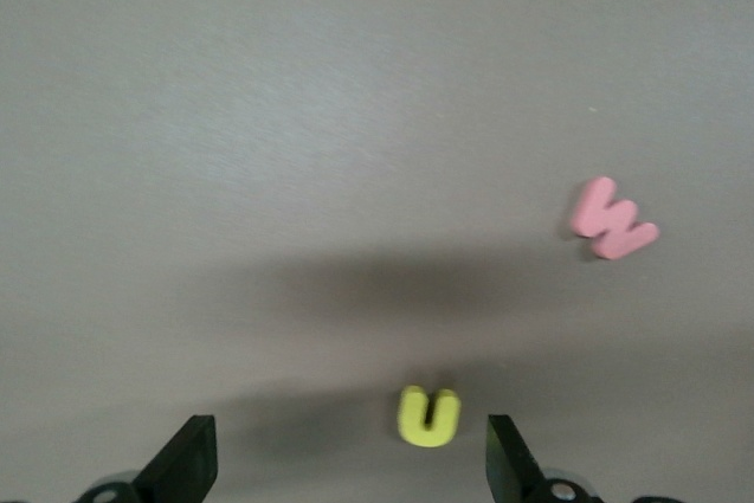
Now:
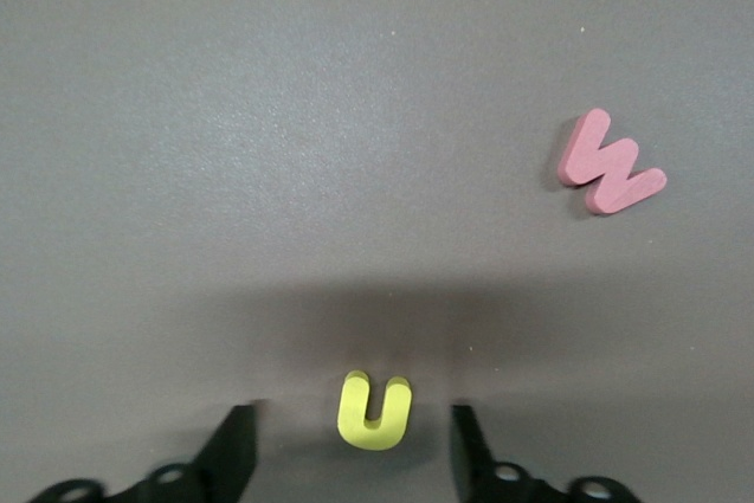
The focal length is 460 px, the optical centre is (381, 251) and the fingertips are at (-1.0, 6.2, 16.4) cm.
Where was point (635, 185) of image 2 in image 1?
[633, 236]
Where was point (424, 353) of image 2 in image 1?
[466, 371]
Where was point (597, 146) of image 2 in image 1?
[604, 206]
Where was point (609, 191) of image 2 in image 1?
[612, 241]
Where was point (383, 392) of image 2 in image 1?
[435, 401]
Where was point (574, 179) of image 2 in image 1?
[585, 233]
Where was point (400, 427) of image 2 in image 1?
[450, 430]
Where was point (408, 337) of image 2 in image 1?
[454, 359]
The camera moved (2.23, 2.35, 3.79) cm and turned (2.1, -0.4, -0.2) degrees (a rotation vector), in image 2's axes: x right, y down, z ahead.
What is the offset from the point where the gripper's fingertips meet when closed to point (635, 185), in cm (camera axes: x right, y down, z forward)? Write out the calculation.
Match in image 1: (633, 236)
Lens distortion: small
Without the rotation = (633, 236) rotated by (-2.1, 0.4, 0.2) degrees = (637, 254)
Parallax in y = 254 - 185 = 69 px
Pixels from centre = 254 - 251 = 3 px
Depth = (focal length * move down - pixels from centre * move ahead) / parallax = (460 * 2.35 - 3 * 3.79) / 69 = (1081 - 11.37) / 69 = 1069.63 / 69 = 15.5 cm
Right of the camera = (x - centre x) * depth / focal length = (635 - 381) * 15.5 / 460 = 8.6 cm
Down from the camera = (y - centre y) * depth / focal length = (185 - 251) * 15.5 / 460 = -2.2 cm
From the fingertips = (right, down, depth) - fingertips = (8.6, -2.2, 15.5) - (-1.0, 6.2, 16.4) = (9.6, -8.4, -0.9) cm
Between the fingers? no
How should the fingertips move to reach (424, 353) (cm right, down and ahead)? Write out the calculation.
Match in image 1: (466, 371)
Lens distortion: small
Without the rotation = (466, 371) rotated by (-2.1, 0.4, 0.2) degrees = (470, 390)
Parallax in x = 470 - 424 = 46 px
Pixels from centre = 470 - 381 = 89 px
Depth = (focal length * move right - pixels from centre * move ahead) / parallax = (460 * 2.23 - 89 * 3.79) / 46 = (1025.8 - 337.31) / 46 = 688.49 / 46 = 15.0 cm
Right of the camera = (x - centre x) * depth / focal length = (424 - 381) * 15.0 / 460 = 1.4 cm
Down from the camera = (y - centre y) * depth / focal length = (353 - 251) * 15.0 / 460 = 3.3 cm
From the fingertips = (right, down, depth) - fingertips = (1.4, 3.3, 15.0) - (-1.0, 6.2, 16.4) = (2.4, -2.9, -1.4) cm
Between the fingers? no
